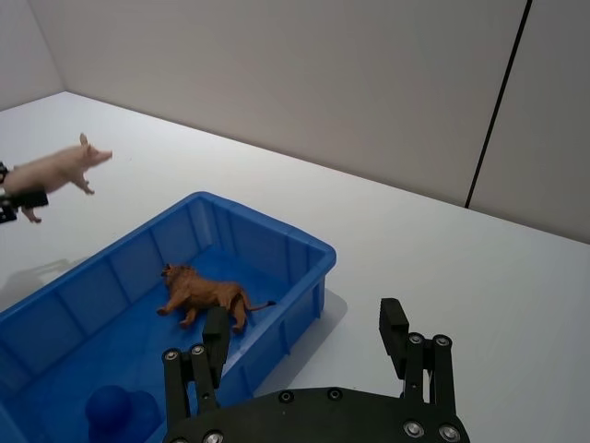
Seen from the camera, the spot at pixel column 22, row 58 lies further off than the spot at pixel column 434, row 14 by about 16.3 inches.
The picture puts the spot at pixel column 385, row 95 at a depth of 17.9 inches.
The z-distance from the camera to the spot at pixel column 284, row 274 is 14.5 inches.
